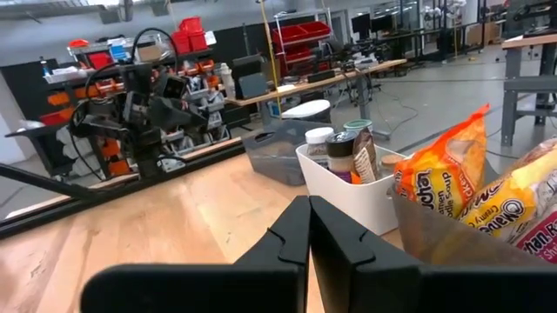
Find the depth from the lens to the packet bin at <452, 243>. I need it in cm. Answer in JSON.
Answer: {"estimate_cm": 24.4}
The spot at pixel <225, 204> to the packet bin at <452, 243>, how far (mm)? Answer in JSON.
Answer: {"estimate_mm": 329}
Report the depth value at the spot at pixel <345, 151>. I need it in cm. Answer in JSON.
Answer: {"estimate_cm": 36.9}
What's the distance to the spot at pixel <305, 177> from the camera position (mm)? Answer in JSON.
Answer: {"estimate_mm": 452}
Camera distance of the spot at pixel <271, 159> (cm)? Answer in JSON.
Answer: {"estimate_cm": 55.0}
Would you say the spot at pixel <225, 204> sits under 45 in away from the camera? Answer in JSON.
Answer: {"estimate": true}
